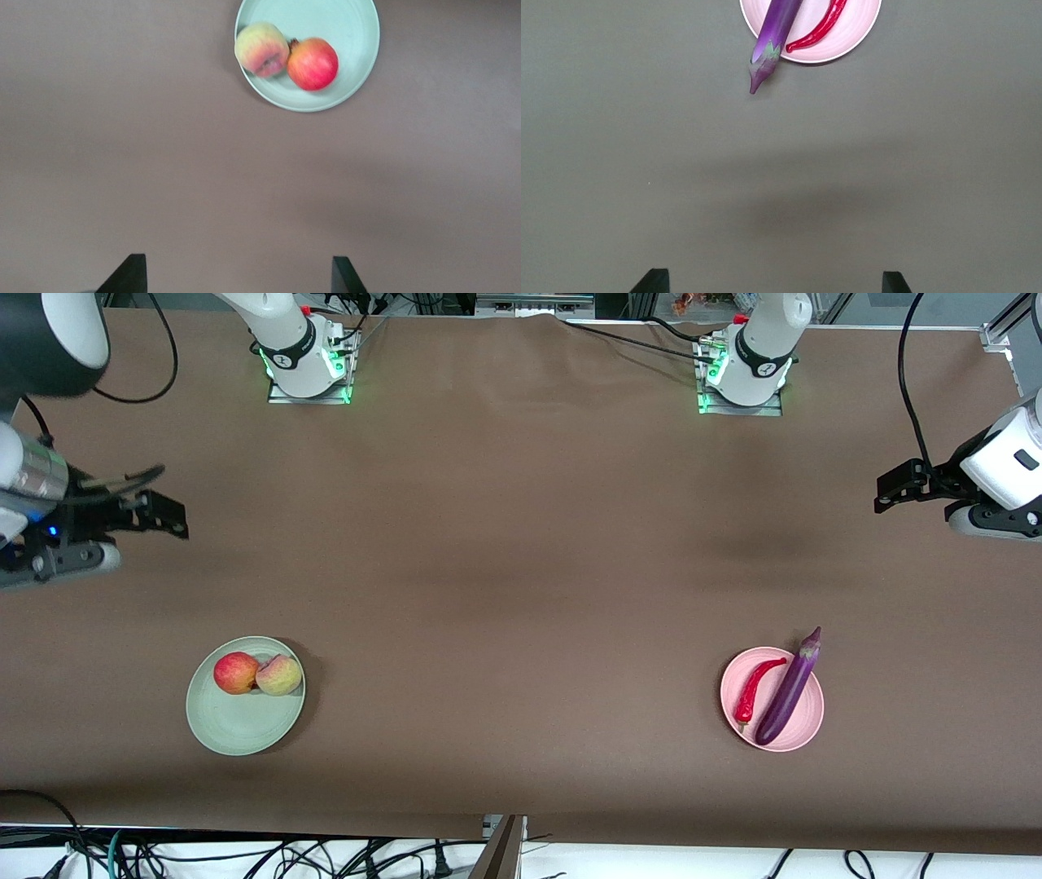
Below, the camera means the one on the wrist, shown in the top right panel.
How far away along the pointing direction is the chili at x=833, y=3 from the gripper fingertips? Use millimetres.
Roughly 355 millimetres.
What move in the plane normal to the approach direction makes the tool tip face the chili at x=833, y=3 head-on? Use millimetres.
Right by 55 millimetres / up by 224 millimetres.
